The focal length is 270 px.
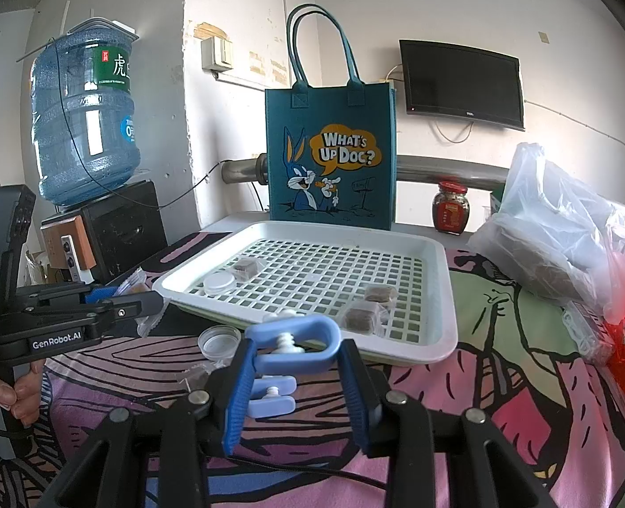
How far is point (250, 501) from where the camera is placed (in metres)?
0.104

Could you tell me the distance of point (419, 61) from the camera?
45.27 inches

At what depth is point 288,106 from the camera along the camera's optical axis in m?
0.486

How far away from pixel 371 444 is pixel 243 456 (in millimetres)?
123

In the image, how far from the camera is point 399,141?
1449 millimetres

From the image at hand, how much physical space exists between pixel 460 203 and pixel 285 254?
0.360 meters

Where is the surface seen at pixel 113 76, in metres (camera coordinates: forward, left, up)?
(0.347, 0.387, 0.370)

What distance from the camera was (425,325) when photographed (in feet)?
0.777

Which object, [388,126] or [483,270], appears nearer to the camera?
[483,270]

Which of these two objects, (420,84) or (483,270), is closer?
(483,270)

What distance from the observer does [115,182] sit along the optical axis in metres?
0.444

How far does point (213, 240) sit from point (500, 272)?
1.637ft

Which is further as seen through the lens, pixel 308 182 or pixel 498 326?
pixel 308 182

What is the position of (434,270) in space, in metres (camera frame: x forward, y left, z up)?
(0.302, -0.146, -0.018)

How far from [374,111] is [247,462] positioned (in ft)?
1.716

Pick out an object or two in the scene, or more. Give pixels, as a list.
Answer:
- clear lid (219, 341)
- blue plastic clip (296, 343)
- water jug (83, 122)

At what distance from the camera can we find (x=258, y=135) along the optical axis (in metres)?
0.816

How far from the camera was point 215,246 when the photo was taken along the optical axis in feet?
1.220
